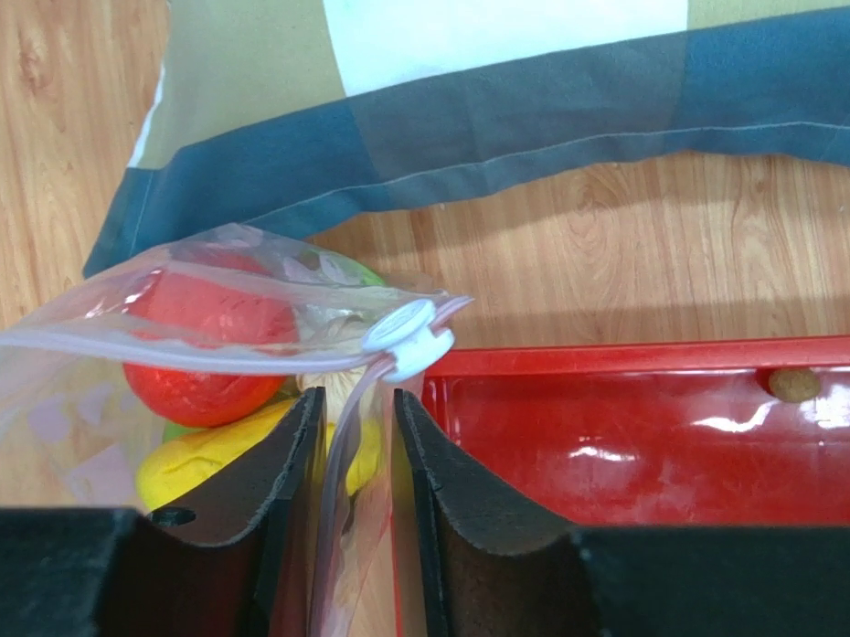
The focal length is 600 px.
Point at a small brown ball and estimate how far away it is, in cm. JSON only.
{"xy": [796, 387], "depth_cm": 31.0}
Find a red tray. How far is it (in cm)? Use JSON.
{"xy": [642, 435], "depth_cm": 35.1}
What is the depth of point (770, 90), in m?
0.245
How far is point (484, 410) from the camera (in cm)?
37.6
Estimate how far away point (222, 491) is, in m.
0.085
